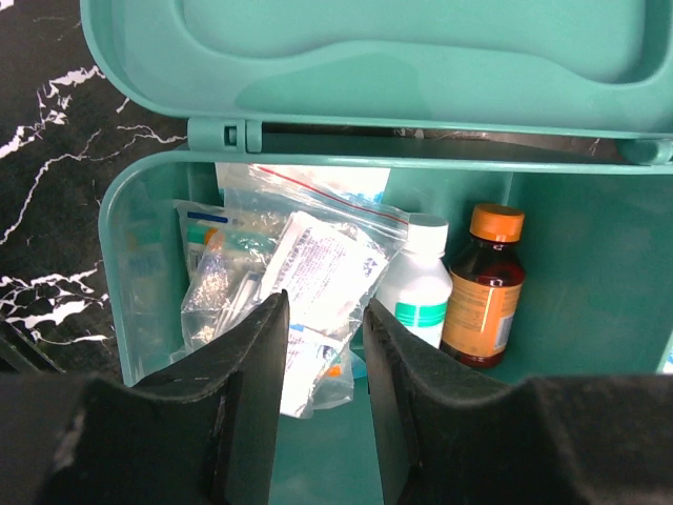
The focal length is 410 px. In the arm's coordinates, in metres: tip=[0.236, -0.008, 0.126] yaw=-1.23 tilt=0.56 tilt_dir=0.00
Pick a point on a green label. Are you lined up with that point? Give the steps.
Green label: at (422, 316)
Spot straight below the gripper: (302, 257)
Offset right in the image: about 0.070 m
Offset up in the image: about -0.045 m
Image right, in the arm's axes = (cos(yaw), sin(yaw)) = (cos(-1.23), sin(-1.23)) = (0.334, -0.942)
Image up, in the arm's axes = (-sin(yaw), cos(yaw)) = (0.942, 0.334)
Move = offset right * image right + offset up * image up = 0.070 * (0.334, -0.942) + (-0.045) * (0.942, 0.334) = (-0.019, -0.081) m
Target = tip + move = (0.236, -0.008) + (-0.019, -0.081) = (0.217, -0.089) m
Length of the move = sqrt((-0.019)^2 + (-0.081)^2) = 0.083 m
Lined up (within 0.02 m)? 0.083 >= 0.02, so no
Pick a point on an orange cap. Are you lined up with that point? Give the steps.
Orange cap: at (496, 223)
Spot straight below the gripper: (302, 257)
Offset right in the image: about 0.116 m
Offset up in the image: about 0.005 m
Image right, in the arm's axes = (cos(yaw), sin(yaw)) = (cos(-1.23), sin(-1.23)) = (0.334, -0.942)
Image up, in the arm's axes = (-sin(yaw), cos(yaw)) = (0.942, 0.334)
Move = offset right * image right + offset up * image up = 0.116 * (0.334, -0.942) + 0.005 * (0.942, 0.334) = (0.043, -0.108) m
Target = tip + move = (0.236, -0.008) + (0.043, -0.108) = (0.279, -0.116) m
Length of the move = sqrt(0.043^2 + (-0.108)^2) = 0.116 m
Lined up (within 0.02 m)? 0.116 >= 0.02, so no
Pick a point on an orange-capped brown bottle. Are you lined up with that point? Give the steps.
Orange-capped brown bottle: at (487, 273)
Spot straight below the gripper: (302, 257)
Offset right in the image: about 0.112 m
Offset up in the image: about -0.024 m
Image right, in the arm's axes = (cos(yaw), sin(yaw)) = (cos(-1.23), sin(-1.23)) = (0.334, -0.942)
Image up, in the arm's axes = (-sin(yaw), cos(yaw)) = (0.942, 0.334)
Move = offset right * image right + offset up * image up = 0.112 * (0.334, -0.942) + (-0.024) * (0.942, 0.334) = (0.015, -0.114) m
Target = tip + move = (0.236, -0.008) + (0.015, -0.114) = (0.251, -0.122) m
Length of the move = sqrt(0.015^2 + (-0.114)^2) = 0.115 m
Lined up (within 0.02 m)? 0.115 >= 0.02, so no
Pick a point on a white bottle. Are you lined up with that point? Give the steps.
White bottle: at (416, 286)
Spot straight below the gripper: (302, 257)
Offset right in the image: about 0.067 m
Offset up in the image: about -0.028 m
Image right, in the arm's axes = (cos(yaw), sin(yaw)) = (cos(-1.23), sin(-1.23)) = (0.334, -0.942)
Image up, in the arm's axes = (-sin(yaw), cos(yaw)) = (0.942, 0.334)
Move = offset right * image right + offset up * image up = 0.067 * (0.334, -0.942) + (-0.028) * (0.942, 0.334) = (-0.004, -0.072) m
Target = tip + move = (0.236, -0.008) + (-0.004, -0.072) = (0.232, -0.080) m
Length of the move = sqrt((-0.004)^2 + (-0.072)^2) = 0.072 m
Lined up (within 0.02 m)? 0.072 >= 0.02, so no
